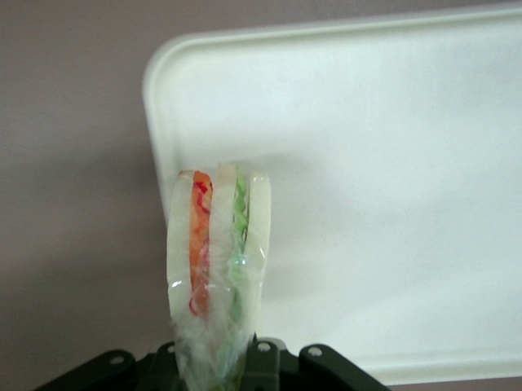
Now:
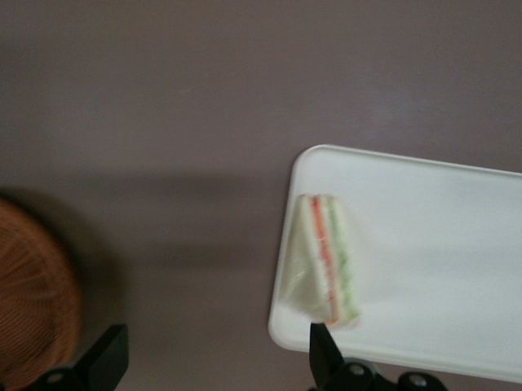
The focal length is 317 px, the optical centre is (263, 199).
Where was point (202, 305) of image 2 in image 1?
[86, 356]
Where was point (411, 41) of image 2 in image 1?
out of view
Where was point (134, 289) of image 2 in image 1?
out of view
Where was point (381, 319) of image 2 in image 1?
[368, 319]
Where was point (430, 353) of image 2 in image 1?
[456, 351]
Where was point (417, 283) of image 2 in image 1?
[415, 251]
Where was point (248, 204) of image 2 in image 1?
[99, 186]
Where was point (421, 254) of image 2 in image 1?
[413, 202]
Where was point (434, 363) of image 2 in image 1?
[466, 365]
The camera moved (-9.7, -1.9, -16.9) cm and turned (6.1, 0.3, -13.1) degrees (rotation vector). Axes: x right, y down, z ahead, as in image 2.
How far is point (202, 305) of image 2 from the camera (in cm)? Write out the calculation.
Same point in image 1: (86, 356)
Lens distortion: small
Corrected for the turn = (86, 356) rotated by (-6.1, -0.3, 13.1) degrees = (37, 352)
Disparity in x = 37 - 202 = -165 px
Pixels from centre = 37 - 263 = -226 px
Depth = (focal length · move right - pixels from centre · move ahead) / disparity = (317 · (-9.7) - (-226) · (-16.9)) / (-165) = (-3074.9 - 3819.4) / (-165) = -6894.3 / (-165) = 41.8 cm
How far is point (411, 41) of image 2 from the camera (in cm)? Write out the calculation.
Same point in image 1: out of view, so can't triangulate
Depth ≈ 36.1 cm
